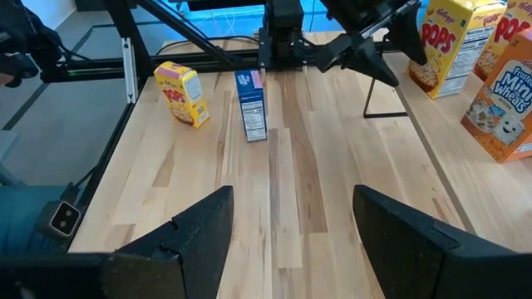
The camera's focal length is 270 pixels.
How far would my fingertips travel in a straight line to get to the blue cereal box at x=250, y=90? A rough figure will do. 37 centimetres.
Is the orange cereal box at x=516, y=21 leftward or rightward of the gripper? Right.
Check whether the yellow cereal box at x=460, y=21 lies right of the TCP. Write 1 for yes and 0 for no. 1
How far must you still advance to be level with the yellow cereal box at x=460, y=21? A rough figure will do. 25 centimetres.
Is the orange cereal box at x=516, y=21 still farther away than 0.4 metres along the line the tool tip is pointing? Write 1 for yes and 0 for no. 0
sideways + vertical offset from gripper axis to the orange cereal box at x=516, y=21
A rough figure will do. Right 30 centimetres; up 9 centimetres.
